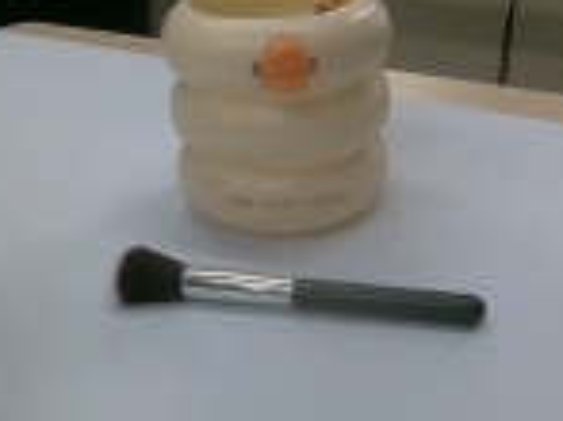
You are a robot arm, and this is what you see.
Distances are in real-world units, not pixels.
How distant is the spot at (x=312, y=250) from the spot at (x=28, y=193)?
It's about 6.5 in.

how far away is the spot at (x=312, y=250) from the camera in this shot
The camera is 14.8 in from the spot at (x=312, y=250).

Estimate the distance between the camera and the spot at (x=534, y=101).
Estimated at 22.8 in.

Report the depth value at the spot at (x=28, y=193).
Maybe 17.3 in.

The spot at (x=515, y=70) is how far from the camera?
The camera is 64.1 in from the spot at (x=515, y=70).

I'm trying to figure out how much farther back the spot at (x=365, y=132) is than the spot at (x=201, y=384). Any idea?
My estimate is 3.1 in.

